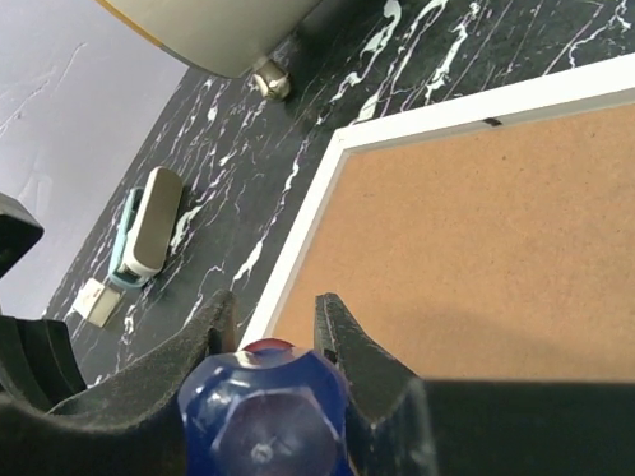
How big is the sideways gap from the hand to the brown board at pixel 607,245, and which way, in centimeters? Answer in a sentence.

The arm's lateral step to align the jaws with the brown board at pixel 607,245 is 9.3 cm to the right.

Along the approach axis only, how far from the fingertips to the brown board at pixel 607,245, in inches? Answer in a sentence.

Looking down the gripper's axis, the fingertips are behind the brown board at pixel 607,245 by 0.6 in.

